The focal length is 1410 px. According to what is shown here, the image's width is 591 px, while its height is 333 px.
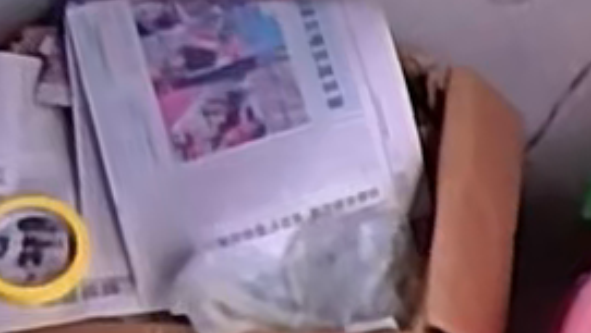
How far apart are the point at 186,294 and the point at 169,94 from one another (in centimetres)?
19.0

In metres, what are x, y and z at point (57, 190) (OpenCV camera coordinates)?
(-0.212, 0.021, 1.265)

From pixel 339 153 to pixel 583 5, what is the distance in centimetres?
27.8

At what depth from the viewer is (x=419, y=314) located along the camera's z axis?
1.17 meters

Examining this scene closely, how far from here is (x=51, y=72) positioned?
129.8 centimetres

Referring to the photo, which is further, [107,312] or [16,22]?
[16,22]

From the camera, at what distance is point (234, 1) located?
4.183ft

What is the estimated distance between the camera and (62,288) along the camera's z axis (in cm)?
121.0

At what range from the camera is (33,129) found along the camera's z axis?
4.221ft

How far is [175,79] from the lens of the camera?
1248 millimetres

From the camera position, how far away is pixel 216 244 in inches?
47.73

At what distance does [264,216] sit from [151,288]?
11.5 cm

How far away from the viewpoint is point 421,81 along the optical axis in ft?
4.15

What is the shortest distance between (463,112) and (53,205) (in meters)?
0.37

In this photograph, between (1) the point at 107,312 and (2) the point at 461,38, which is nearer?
(1) the point at 107,312

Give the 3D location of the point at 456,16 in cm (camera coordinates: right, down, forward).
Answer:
(15.3, -14.2, 132.6)

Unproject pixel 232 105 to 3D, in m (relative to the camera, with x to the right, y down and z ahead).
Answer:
(-0.055, -0.054, 1.237)

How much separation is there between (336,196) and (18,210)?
0.922 ft

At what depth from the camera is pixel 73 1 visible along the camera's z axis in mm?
1309

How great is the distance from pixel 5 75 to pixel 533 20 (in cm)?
49.6
